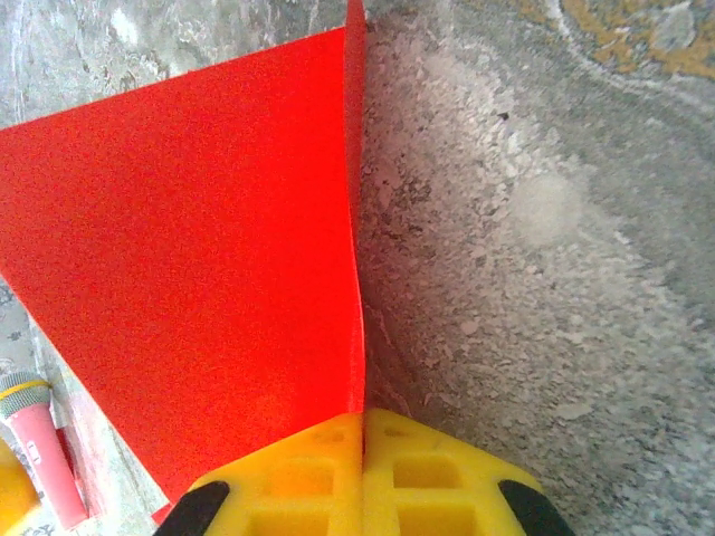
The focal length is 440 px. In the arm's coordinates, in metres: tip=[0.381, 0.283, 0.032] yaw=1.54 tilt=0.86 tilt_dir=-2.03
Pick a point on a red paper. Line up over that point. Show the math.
Red paper: pixel (177, 251)
Where the gripper would land: (404, 413)
Error right in the image: about -0.045 m
Error up in the image: about 0.039 m
Image right, in the arm's axes = (cos(yaw), sin(yaw)) = (cos(1.54), sin(1.54)) = (0.031, 1.000)
Image up, in the arm's axes = (-sin(yaw), cos(yaw)) = (-1.000, 0.031)
Move = error right * image right + error up * image up = -0.045 * (0.031, 1.000) + 0.039 * (-1.000, 0.031) = (-0.040, -0.044) m
New position = tip + move = (0.381, 0.283) + (-0.040, -0.044) = (0.341, 0.239) m
Length of the move = sqrt((-0.040)^2 + (-0.044)^2) = 0.059 m
Lined up already (within 0.02 m)? 0.059 >= 0.02, so no
